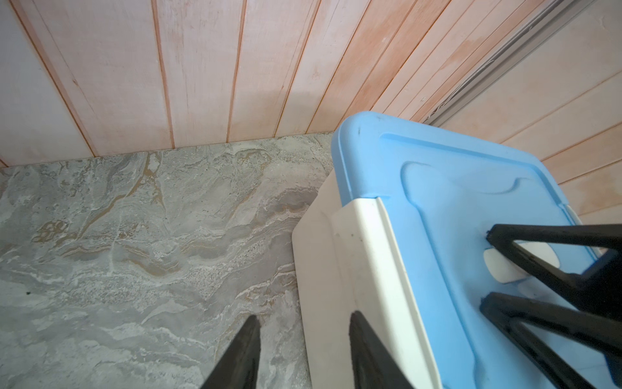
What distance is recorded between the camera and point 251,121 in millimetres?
311

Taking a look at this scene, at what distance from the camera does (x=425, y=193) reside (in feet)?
0.53

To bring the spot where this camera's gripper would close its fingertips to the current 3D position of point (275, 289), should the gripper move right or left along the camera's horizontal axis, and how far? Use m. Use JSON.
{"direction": "left", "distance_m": 0.034}

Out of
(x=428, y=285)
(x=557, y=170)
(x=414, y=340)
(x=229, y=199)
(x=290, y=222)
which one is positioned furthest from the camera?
(x=557, y=170)

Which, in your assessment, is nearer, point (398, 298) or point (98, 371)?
point (398, 298)

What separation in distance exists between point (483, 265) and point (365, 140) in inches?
4.72

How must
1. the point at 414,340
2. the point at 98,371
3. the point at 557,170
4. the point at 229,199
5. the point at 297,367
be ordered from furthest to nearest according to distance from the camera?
the point at 557,170
the point at 229,199
the point at 297,367
the point at 98,371
the point at 414,340

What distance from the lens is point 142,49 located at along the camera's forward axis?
0.600 ft

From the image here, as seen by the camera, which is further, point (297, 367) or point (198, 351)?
point (297, 367)

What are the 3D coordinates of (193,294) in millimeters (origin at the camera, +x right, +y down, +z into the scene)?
(-116, 91, 227)

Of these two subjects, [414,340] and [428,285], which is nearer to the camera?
[414,340]

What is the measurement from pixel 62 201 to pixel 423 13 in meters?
0.47

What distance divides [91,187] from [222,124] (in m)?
0.15

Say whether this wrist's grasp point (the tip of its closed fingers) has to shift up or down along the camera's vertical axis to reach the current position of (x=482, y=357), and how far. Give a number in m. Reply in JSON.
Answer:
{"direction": "down", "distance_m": 0.031}

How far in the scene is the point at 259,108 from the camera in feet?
0.98

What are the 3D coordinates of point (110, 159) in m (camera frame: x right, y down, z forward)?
(-0.220, -0.044, 0.248)

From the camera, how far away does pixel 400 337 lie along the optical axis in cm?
10.3

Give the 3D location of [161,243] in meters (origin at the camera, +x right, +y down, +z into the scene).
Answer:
(-0.154, 0.043, 0.235)

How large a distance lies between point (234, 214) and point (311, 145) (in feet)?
0.60

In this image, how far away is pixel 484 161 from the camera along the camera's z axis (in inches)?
8.93

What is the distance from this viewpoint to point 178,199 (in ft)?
0.85

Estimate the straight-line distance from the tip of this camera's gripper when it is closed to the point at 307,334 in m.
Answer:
0.17

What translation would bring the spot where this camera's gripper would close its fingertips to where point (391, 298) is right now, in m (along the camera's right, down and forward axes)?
(0.044, -0.005, 0.015)

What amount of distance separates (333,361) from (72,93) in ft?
1.02

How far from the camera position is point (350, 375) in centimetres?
16.7

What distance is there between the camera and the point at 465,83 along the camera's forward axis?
517mm

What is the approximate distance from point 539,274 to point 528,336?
0.07 metres
